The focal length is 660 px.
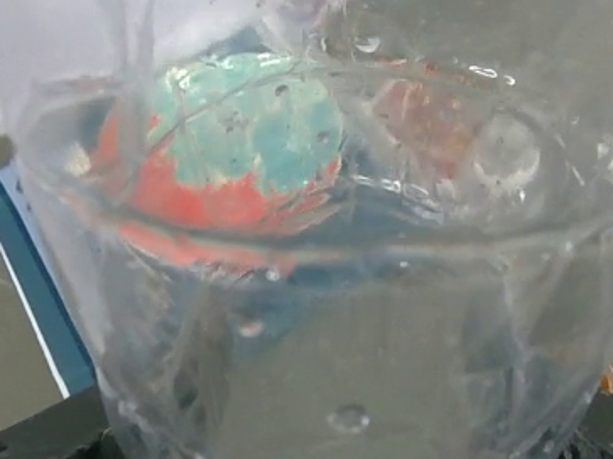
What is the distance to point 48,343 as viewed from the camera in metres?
0.535

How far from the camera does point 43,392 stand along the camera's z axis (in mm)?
518

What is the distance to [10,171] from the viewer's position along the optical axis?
626 millimetres

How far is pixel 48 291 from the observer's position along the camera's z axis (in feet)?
1.831
